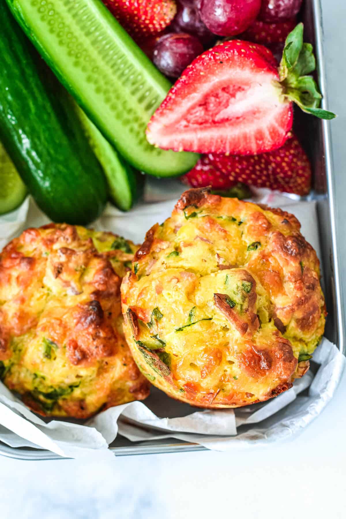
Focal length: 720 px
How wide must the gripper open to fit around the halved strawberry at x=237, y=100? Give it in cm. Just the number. 3.8
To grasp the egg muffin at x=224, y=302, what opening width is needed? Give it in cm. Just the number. 6.0
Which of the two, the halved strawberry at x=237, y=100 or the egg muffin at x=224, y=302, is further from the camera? halved strawberry
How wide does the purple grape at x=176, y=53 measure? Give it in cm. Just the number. 1.7
